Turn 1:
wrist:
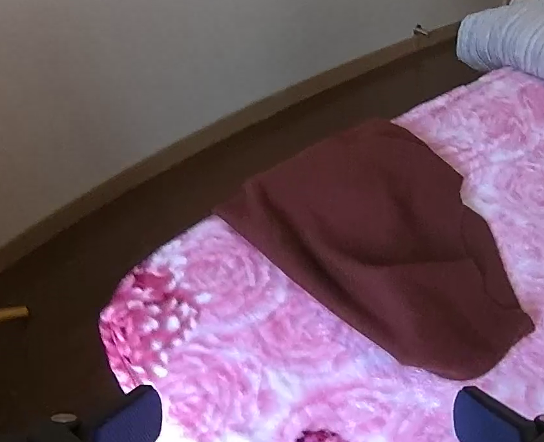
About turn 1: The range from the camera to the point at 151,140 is 126.0cm.
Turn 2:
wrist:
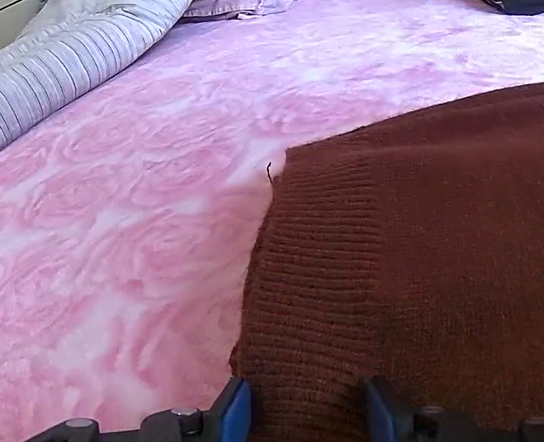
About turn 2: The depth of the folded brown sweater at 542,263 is 15.3cm.
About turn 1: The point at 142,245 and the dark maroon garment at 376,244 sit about 81.4cm from each other.
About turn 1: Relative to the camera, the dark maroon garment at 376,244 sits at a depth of 49.5cm.
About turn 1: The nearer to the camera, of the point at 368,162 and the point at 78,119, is the point at 368,162.
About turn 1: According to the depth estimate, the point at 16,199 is 108.0cm from the camera.
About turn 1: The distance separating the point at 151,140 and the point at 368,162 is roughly 82.7cm.
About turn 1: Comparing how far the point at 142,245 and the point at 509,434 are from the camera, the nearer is the point at 509,434.
